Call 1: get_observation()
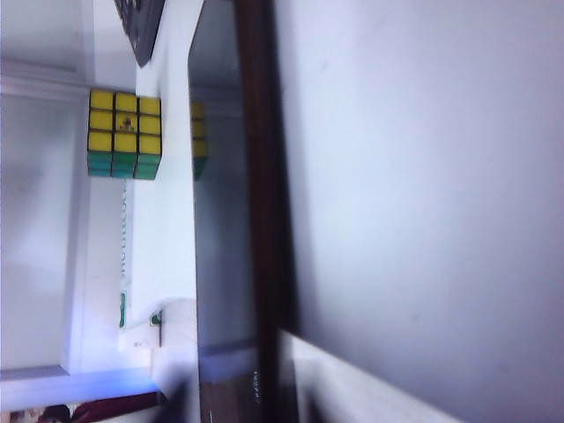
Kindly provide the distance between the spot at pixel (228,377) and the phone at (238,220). 47 millimetres
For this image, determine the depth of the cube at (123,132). 339 millimetres
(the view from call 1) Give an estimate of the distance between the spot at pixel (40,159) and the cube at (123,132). 592 millimetres
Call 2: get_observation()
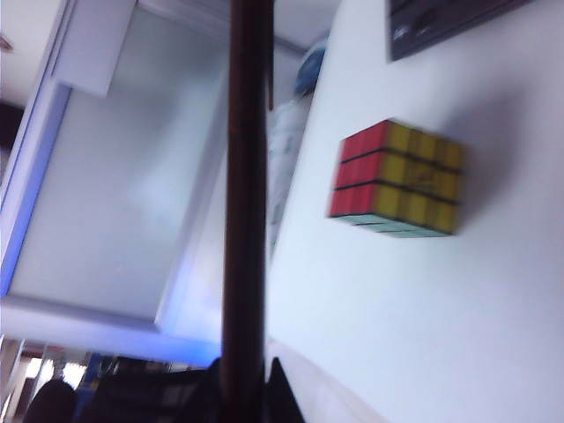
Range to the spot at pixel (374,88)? 397 millimetres
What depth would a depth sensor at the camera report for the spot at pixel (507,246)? 206 millimetres
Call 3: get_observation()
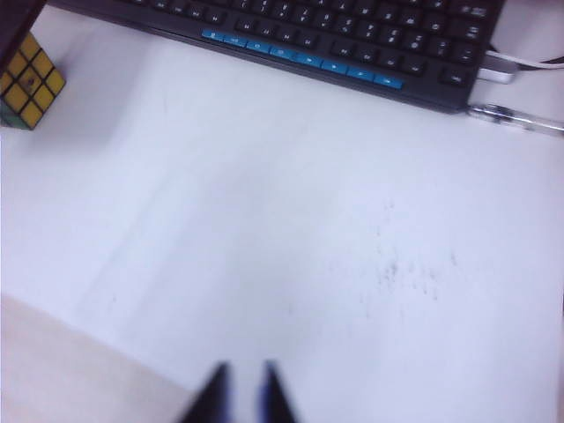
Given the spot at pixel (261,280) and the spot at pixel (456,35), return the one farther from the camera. The spot at pixel (456,35)
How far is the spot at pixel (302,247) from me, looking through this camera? 268 millimetres
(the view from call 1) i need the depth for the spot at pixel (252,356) 99 millimetres
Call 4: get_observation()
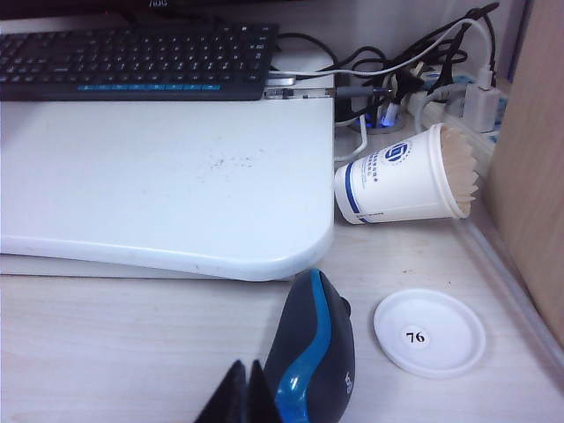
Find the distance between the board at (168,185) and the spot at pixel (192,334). 124 millimetres
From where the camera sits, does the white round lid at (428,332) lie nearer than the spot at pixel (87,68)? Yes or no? Yes
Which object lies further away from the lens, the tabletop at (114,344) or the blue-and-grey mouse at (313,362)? The tabletop
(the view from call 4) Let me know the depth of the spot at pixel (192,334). 281 millimetres
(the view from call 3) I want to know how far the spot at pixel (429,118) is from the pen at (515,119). 62 millimetres
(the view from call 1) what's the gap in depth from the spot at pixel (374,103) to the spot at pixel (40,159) 734 millimetres
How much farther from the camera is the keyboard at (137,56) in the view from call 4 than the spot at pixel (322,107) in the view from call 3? 192 millimetres
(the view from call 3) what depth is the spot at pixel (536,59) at 335 millimetres
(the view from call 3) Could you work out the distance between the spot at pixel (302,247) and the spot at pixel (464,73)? 185 millimetres
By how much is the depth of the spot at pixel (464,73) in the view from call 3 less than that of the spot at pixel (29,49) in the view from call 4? 255 millimetres
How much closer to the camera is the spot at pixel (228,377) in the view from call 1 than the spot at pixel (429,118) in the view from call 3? 197 millimetres
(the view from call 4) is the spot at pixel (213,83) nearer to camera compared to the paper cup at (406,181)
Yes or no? No
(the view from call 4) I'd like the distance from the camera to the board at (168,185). 334 millimetres
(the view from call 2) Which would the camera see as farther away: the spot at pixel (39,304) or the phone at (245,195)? The spot at pixel (39,304)
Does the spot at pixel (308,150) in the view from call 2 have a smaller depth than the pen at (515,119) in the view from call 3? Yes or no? No
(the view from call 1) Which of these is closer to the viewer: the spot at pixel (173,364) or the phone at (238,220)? The phone at (238,220)
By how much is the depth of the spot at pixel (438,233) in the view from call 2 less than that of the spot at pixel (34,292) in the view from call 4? 82 millimetres
